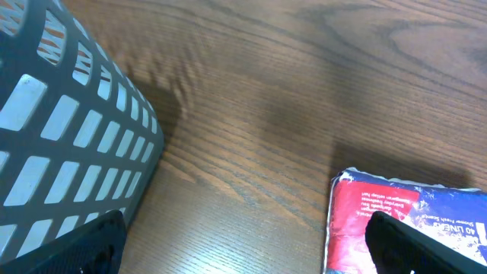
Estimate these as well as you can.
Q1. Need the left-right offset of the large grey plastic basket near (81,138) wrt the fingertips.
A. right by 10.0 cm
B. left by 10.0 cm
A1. B

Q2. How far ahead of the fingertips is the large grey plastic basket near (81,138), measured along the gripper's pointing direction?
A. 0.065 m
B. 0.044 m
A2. A

